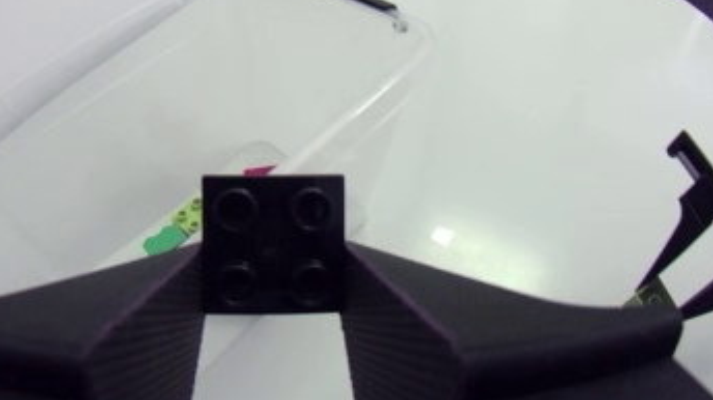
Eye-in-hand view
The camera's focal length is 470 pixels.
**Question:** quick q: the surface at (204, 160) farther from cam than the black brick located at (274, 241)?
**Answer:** Yes

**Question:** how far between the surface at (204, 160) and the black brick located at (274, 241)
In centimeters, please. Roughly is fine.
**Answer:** About 32 cm, straight-line.

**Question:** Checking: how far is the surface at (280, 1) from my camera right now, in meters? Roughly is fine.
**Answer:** I'd say 0.32 m.

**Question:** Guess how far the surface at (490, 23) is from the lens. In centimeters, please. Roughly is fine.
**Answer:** About 58 cm from the camera.

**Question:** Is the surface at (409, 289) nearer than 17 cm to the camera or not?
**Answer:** Yes

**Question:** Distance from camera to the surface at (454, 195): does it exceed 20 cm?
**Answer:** Yes

